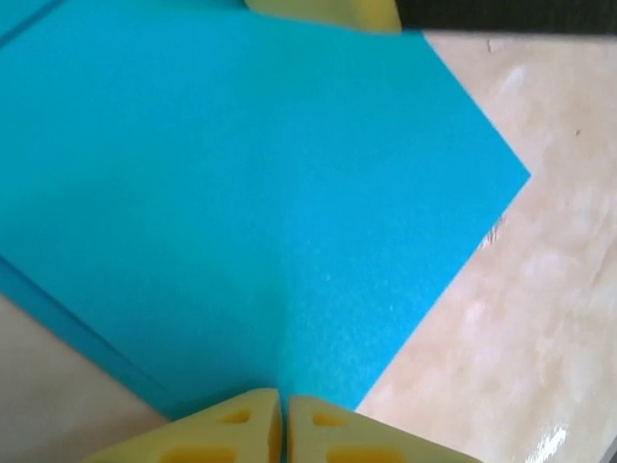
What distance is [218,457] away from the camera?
0.227ft

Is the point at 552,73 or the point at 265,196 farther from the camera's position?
the point at 552,73

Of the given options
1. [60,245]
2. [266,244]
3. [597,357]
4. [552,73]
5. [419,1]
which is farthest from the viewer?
[597,357]

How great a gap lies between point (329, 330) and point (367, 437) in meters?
0.033

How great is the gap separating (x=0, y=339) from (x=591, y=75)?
17.3 cm

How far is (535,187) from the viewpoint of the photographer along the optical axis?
0.142 m

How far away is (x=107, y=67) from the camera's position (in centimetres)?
7.7

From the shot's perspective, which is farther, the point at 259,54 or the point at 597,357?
the point at 597,357

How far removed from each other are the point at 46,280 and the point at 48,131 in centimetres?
2.3

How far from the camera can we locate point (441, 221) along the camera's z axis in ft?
0.396

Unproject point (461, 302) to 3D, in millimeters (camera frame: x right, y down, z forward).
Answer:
(39, 18, 126)

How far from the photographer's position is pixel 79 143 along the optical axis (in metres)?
0.075

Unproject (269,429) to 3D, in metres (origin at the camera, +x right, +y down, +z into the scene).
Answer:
(-0.006, 0.031, 0.074)

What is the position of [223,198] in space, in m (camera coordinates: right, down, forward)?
(-0.016, -0.006, 0.089)

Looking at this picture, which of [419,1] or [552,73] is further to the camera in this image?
[552,73]

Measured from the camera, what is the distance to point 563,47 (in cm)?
14.7

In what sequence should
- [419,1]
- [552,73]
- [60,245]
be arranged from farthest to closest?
[552,73], [60,245], [419,1]

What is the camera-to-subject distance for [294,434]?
0.073 metres

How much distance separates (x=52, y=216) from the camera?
73 millimetres

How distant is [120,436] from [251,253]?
0.040 meters

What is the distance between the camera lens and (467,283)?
0.127 metres

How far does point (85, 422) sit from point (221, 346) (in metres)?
0.026
